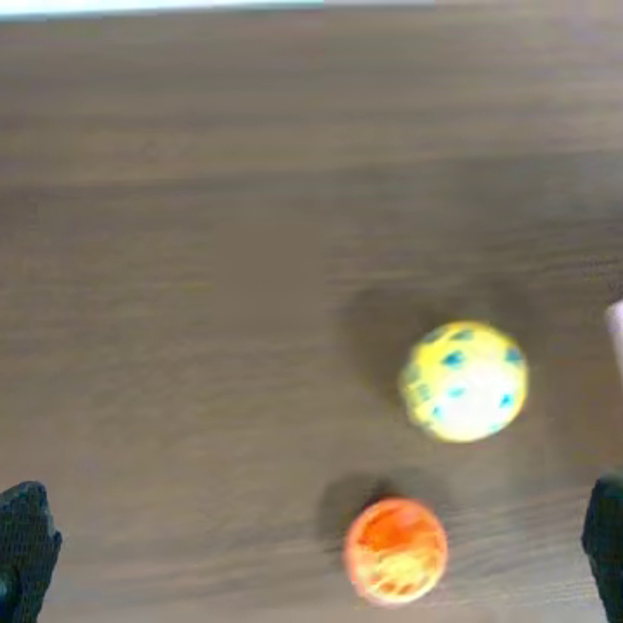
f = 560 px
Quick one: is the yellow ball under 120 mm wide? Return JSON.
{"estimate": true}
